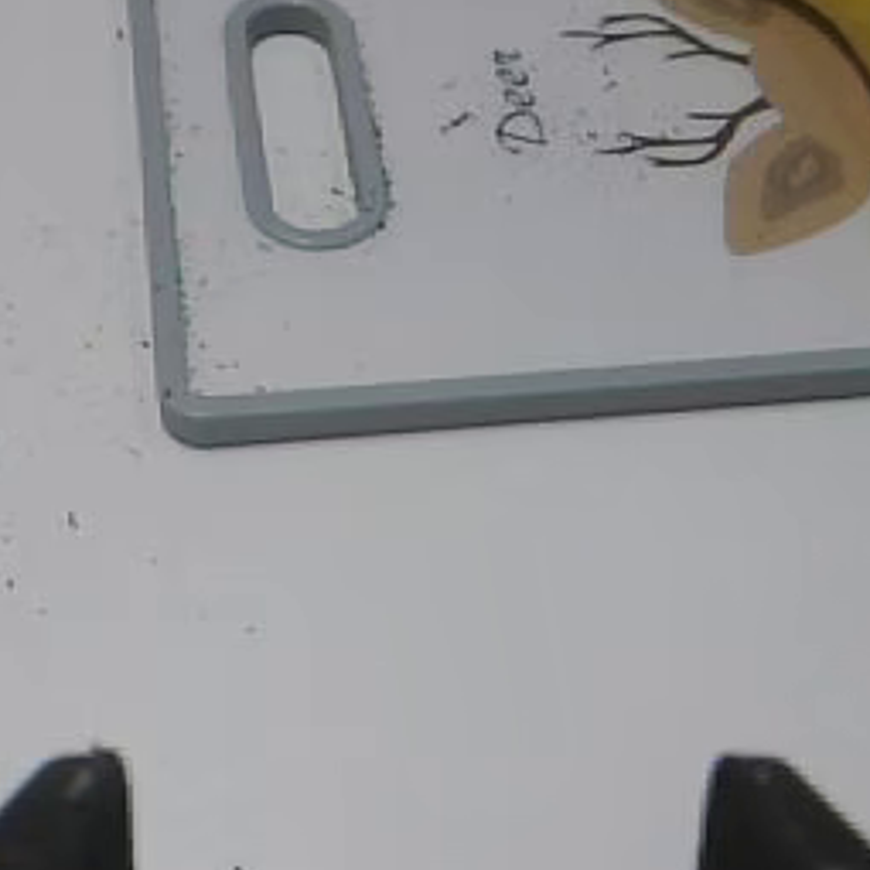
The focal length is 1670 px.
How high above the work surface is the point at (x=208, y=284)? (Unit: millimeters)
around 0 millimeters

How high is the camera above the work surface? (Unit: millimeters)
around 332 millimeters

